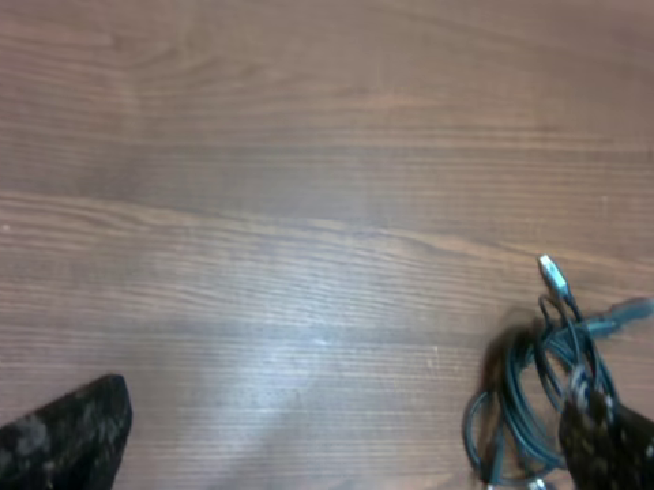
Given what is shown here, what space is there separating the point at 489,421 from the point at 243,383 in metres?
0.169

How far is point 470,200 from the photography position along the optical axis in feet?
1.140

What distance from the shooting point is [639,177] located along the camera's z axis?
406 mm

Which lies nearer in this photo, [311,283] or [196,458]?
[196,458]

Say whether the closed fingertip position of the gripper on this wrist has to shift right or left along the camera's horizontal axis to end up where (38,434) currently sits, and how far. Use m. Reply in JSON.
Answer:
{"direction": "left", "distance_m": 0.049}

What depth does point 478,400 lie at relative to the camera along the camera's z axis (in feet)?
0.973

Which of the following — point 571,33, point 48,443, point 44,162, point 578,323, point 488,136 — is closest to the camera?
point 48,443

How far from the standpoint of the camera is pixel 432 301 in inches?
12.32

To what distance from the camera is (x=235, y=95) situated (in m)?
0.323

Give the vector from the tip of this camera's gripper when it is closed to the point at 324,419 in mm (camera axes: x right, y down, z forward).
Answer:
(-5, 74, 176)

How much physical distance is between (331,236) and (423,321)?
0.087 m

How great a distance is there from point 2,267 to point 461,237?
0.296 meters

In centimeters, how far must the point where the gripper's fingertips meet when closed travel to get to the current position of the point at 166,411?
19.3

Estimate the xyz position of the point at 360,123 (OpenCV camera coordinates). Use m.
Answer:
(0.026, -0.095, 0.343)

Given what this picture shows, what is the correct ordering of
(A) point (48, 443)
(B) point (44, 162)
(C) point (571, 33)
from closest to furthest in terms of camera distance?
(A) point (48, 443) → (B) point (44, 162) → (C) point (571, 33)

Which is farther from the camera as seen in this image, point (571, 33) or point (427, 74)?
point (571, 33)

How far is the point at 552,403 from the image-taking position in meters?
0.310

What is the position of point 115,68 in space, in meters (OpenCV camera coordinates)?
(-0.143, -0.120, 0.307)

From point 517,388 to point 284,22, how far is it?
325mm

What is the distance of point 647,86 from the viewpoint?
0.452 meters

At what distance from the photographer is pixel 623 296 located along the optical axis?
1.174ft

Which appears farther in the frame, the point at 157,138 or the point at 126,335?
the point at 157,138

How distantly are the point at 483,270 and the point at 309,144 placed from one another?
16.1cm

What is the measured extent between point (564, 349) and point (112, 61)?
0.377 m

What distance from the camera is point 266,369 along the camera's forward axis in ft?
0.892

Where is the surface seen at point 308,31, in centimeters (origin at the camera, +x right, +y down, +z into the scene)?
(-1.4, -17.2, 35.8)

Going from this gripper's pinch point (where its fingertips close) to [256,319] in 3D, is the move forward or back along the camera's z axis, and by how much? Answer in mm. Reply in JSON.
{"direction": "forward", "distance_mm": 185}
